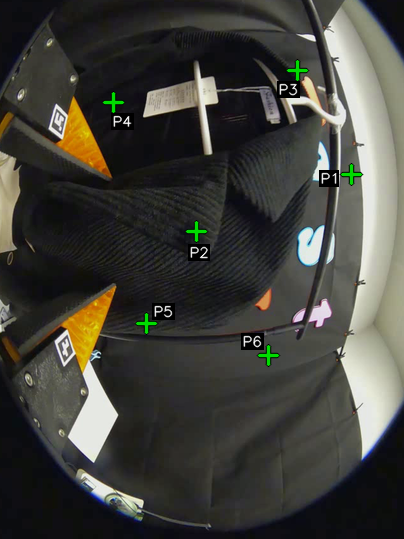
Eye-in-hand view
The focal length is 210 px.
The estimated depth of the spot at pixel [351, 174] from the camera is 71 centimeters.
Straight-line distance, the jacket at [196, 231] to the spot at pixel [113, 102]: 28 centimeters.
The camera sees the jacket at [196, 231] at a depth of 11 centimeters.
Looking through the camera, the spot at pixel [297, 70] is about 53 centimeters away.
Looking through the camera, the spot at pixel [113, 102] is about 20 centimeters away.
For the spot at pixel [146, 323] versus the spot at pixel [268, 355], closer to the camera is the spot at pixel [146, 323].
